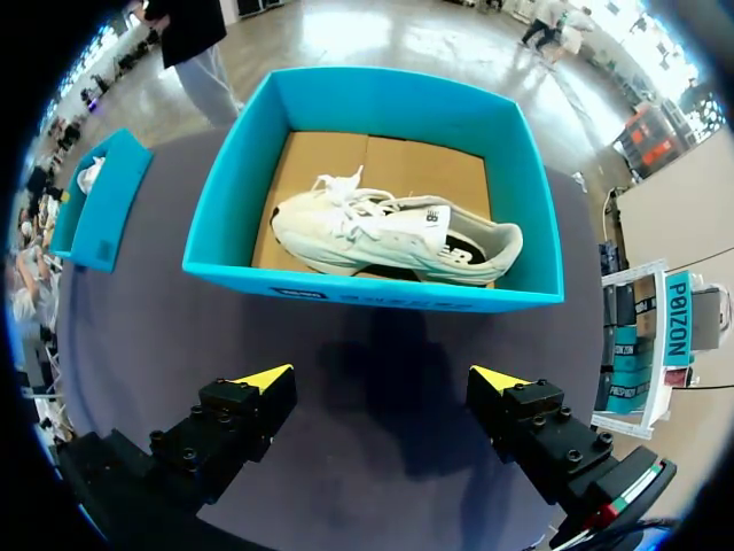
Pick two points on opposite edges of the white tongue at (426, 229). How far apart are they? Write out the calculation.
Actual size ~ 5.1 cm
Opposite edges: (392, 229), (447, 229)
Apparent size = 447 - 392 = 55 px
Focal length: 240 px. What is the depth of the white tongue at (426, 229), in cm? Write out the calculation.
Distance = focal length * actual size / apparent size = 240 * 5.1 / 55 = 22.3 cm
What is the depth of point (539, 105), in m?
0.478
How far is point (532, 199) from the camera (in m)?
0.244
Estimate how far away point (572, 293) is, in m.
0.352
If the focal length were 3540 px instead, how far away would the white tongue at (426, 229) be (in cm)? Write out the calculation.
Distance = focal length * actual size / apparent size = 3540 * 5.1 / 55 = 328.3 cm
